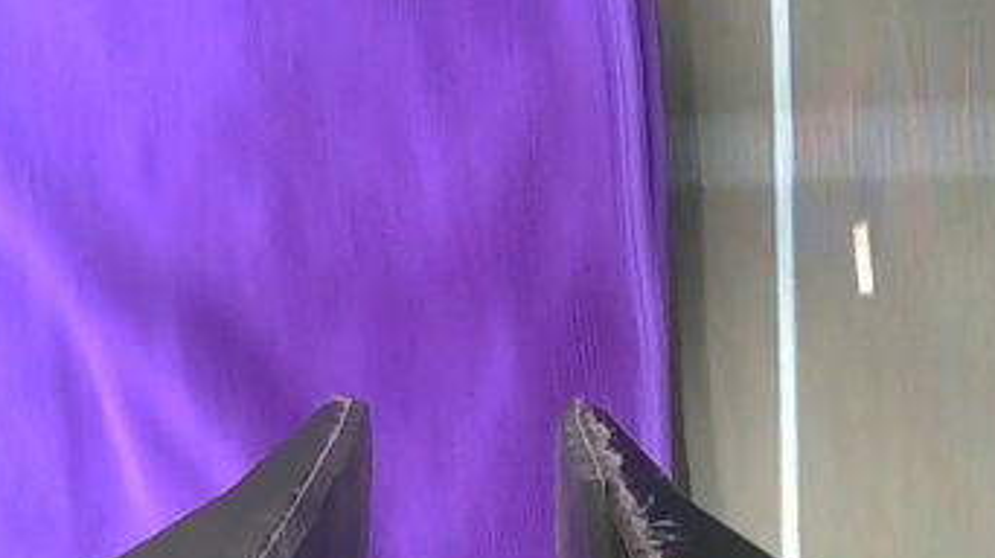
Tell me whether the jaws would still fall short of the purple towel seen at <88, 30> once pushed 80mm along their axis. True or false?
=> true
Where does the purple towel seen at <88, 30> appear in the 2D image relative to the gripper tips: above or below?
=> The purple towel seen at <88, 30> appears above the gripper tips in the 2D image.
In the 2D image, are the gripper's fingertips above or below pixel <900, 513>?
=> The gripper's fingertips appear above pixel <900, 513> in the 2D image.
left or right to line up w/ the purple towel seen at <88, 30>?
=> The purple towel seen at <88, 30>? left.
